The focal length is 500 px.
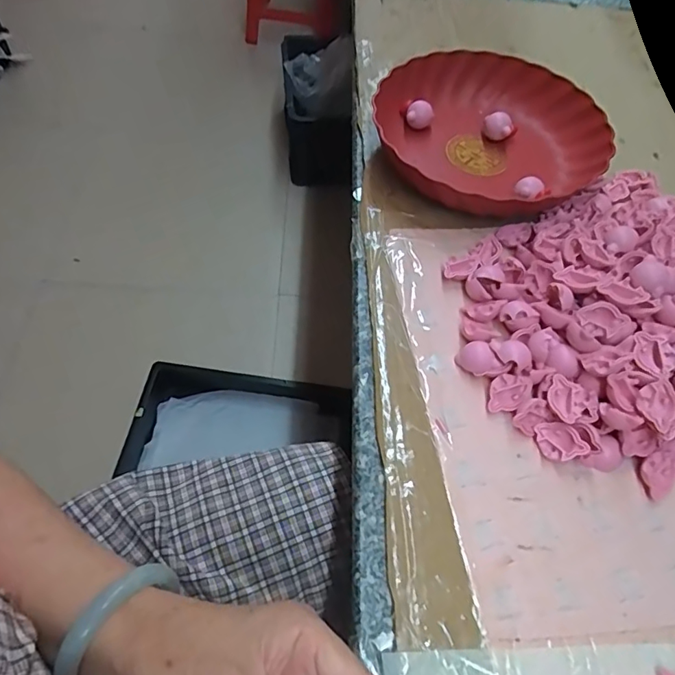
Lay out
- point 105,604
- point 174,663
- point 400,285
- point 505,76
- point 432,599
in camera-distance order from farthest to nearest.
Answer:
point 505,76 > point 400,285 > point 432,599 > point 105,604 > point 174,663

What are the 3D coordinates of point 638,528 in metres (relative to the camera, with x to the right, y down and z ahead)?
(0.220, 0.140, 0.364)

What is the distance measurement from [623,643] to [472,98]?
0.579 metres

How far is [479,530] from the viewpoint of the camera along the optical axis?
0.351 m

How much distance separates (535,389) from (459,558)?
14.6 centimetres

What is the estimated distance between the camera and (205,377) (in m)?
1.149

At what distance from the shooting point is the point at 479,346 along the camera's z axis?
1.345ft

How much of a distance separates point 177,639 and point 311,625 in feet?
0.192

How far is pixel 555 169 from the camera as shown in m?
0.549

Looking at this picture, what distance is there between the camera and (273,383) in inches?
45.50

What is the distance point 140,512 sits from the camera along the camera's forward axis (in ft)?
1.386

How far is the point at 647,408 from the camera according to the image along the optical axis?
0.367m

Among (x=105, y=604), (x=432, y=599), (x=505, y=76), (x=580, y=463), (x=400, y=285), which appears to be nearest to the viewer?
(x=105, y=604)

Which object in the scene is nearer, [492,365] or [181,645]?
[181,645]

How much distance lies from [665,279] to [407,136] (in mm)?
317

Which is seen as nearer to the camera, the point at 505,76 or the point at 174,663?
the point at 174,663

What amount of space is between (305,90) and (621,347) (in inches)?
54.90

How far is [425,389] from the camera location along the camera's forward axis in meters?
0.406

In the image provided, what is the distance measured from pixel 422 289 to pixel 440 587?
0.821ft

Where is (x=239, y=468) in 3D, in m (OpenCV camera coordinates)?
(-0.093, 0.125, 0.474)

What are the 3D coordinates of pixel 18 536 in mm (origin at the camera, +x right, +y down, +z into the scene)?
(-168, 105, 263)

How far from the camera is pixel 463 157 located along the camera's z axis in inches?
22.12

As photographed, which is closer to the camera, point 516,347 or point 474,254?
point 516,347
